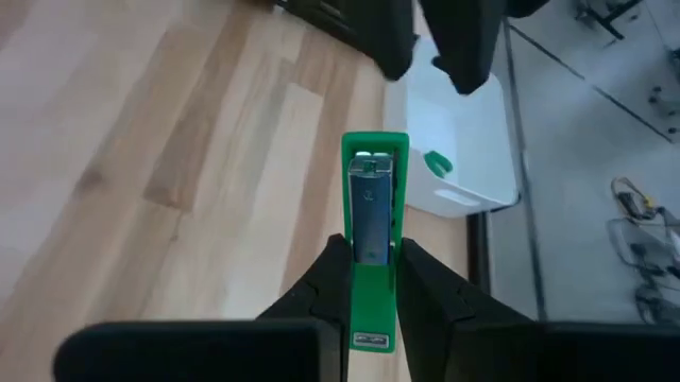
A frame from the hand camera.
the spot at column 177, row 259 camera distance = 274 mm
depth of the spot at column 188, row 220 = 289 mm
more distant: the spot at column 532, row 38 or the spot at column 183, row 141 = the spot at column 532, row 38
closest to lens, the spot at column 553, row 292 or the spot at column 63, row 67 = the spot at column 63, row 67
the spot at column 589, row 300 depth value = 2012 mm
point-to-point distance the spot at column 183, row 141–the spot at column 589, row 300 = 2436 mm
